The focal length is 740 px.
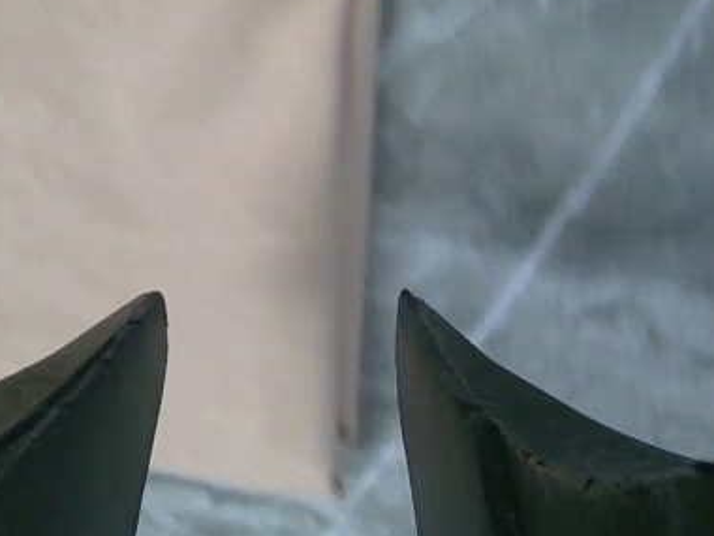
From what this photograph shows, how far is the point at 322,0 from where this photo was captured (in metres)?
0.179

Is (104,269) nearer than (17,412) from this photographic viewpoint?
No

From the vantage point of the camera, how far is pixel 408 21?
17.8cm

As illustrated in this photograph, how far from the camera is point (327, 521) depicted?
242mm

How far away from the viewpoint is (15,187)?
21.6 centimetres

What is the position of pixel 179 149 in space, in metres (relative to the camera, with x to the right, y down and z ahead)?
(-0.050, -0.033, 0.202)

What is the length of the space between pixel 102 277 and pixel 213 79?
0.236 ft

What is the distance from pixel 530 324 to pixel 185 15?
0.403 ft

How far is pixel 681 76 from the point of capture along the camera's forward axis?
17.2cm

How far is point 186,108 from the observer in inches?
7.75

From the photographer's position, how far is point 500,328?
0.671ft

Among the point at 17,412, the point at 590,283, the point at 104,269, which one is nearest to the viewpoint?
the point at 17,412

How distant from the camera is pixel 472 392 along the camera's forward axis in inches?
3.77

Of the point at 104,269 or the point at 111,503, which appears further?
the point at 104,269

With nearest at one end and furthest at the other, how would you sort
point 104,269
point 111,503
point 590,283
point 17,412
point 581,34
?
1. point 17,412
2. point 111,503
3. point 581,34
4. point 590,283
5. point 104,269

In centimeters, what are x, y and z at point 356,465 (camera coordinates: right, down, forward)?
(-0.1, 6.0, 23.1)

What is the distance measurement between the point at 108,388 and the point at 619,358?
143mm

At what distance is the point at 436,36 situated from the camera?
0.178m

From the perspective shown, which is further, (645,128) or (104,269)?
(104,269)

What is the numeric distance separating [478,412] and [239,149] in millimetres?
129

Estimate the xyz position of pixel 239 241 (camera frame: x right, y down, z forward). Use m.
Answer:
(-0.034, -0.008, 0.208)

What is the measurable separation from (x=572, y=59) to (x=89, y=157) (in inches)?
5.26
